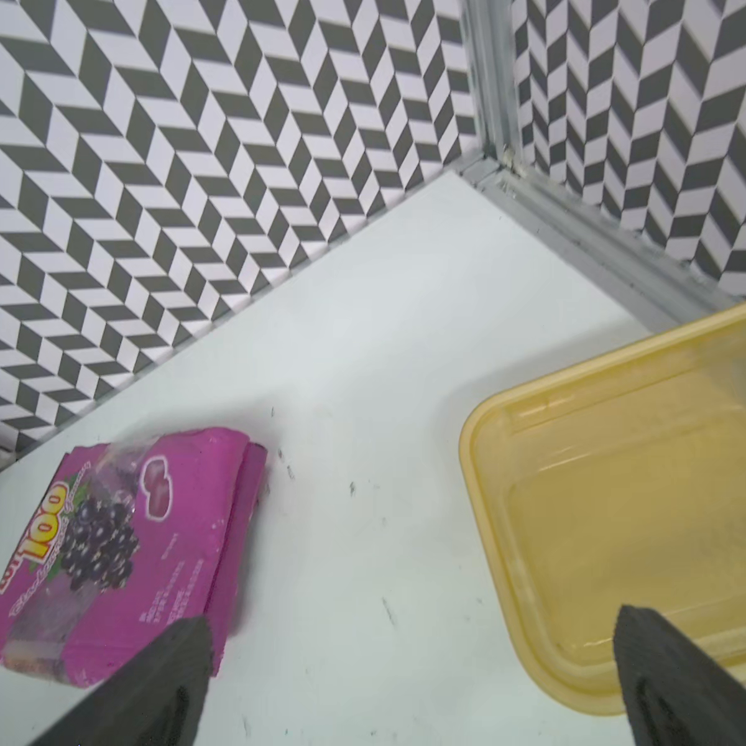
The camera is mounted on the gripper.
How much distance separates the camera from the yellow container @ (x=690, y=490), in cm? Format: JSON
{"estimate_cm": 21.0}

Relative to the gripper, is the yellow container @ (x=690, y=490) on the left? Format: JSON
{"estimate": false}

